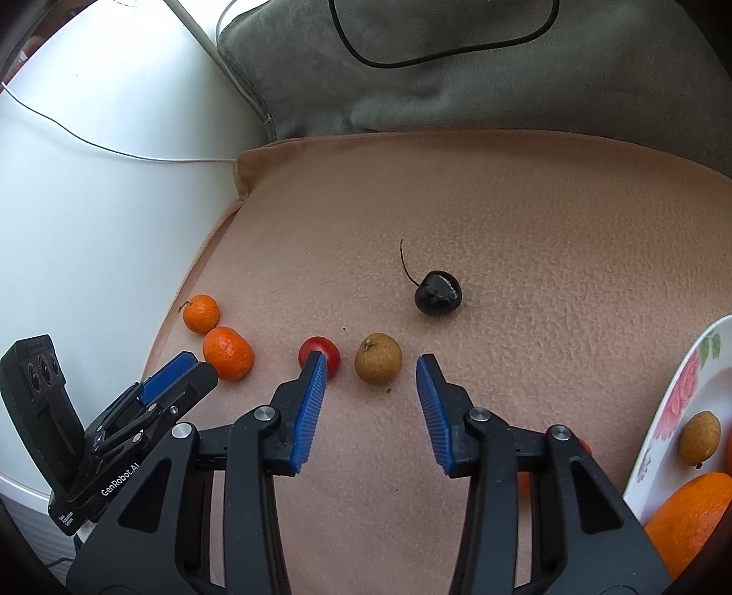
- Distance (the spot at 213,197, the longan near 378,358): 29 cm
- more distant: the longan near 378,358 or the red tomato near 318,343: The red tomato
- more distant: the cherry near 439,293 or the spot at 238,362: The spot at 238,362
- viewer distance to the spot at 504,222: 16 cm
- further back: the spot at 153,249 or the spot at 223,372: The spot at 153,249
